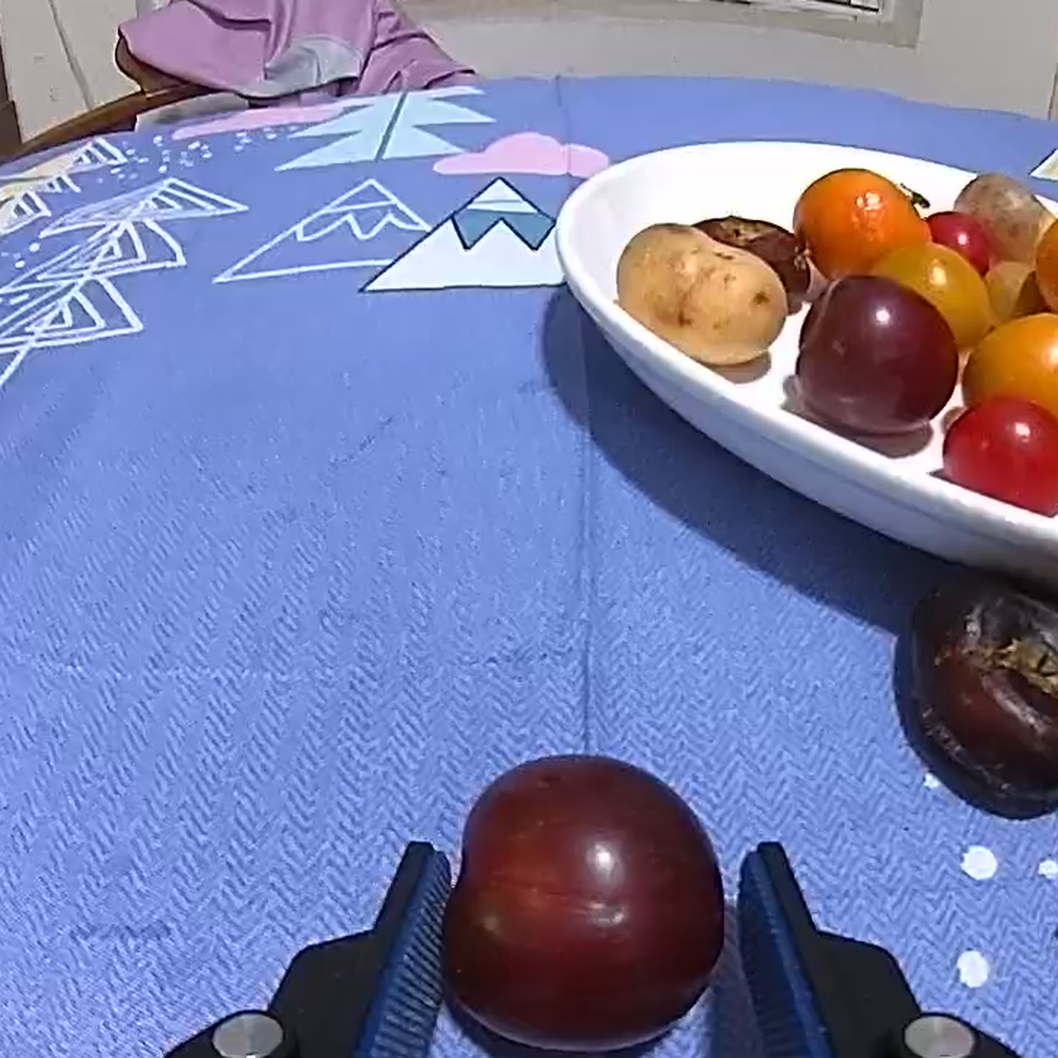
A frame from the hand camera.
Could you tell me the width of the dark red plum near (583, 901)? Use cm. 3.6 cm
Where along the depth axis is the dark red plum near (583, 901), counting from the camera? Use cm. 10.6 cm
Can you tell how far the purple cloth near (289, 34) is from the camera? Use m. 0.791 m
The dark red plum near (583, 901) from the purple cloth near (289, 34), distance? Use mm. 1053 mm
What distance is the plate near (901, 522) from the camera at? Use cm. 16.4 cm
